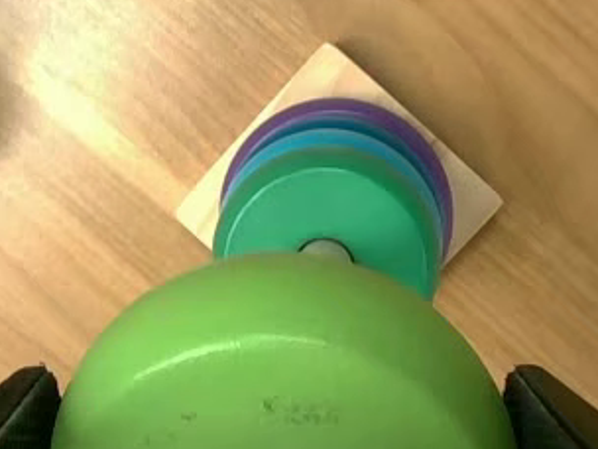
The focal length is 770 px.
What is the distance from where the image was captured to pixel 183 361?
0.244 feet

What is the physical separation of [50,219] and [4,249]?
0.89 inches

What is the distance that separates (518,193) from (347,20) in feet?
0.296

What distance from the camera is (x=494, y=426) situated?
0.082 meters

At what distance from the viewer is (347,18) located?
276 mm

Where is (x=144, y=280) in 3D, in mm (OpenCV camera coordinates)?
(-60, 21, 302)

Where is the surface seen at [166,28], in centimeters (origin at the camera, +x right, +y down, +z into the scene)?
(-5.0, -7.4, 28.1)

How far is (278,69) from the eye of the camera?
11.09 inches

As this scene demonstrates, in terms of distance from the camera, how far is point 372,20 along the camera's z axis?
0.276m

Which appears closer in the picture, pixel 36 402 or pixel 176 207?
pixel 36 402

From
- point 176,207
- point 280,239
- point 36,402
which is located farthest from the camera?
point 176,207

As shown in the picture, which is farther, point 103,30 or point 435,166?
point 103,30

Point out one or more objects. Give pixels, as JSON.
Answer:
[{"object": "light green ring", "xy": [288, 347]}, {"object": "purple ring", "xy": [441, 180]}, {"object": "dark green ring", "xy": [313, 203]}]

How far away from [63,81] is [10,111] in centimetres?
2.5

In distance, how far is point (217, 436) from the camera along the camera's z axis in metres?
0.078

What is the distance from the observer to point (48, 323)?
30.8 centimetres

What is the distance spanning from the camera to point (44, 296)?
0.306 metres

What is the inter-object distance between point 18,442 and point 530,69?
237mm
